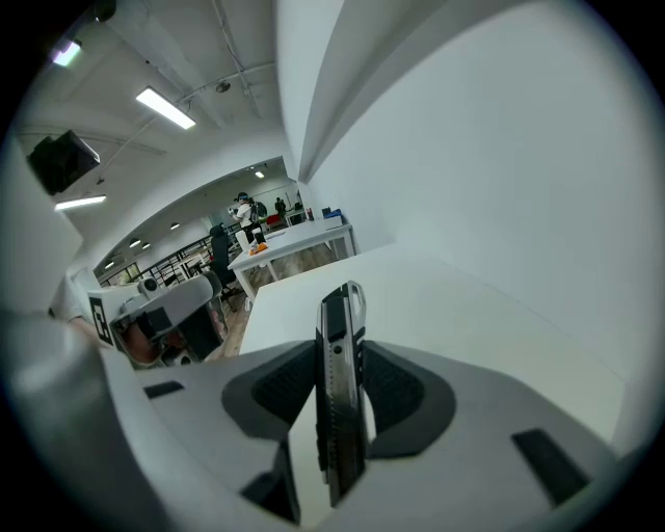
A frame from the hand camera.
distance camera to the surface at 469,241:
314 mm
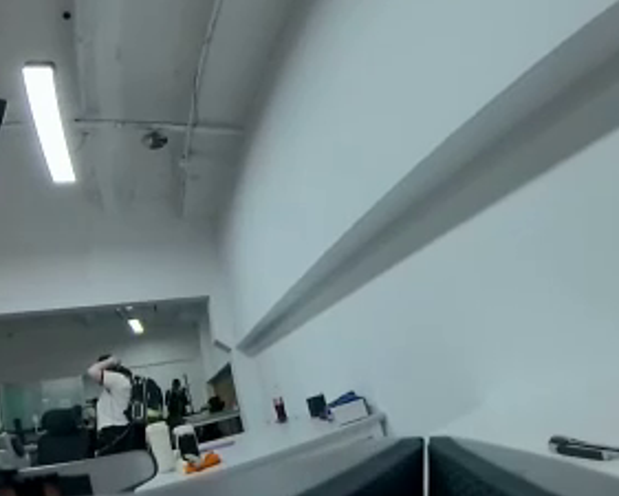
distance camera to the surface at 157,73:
2554 mm
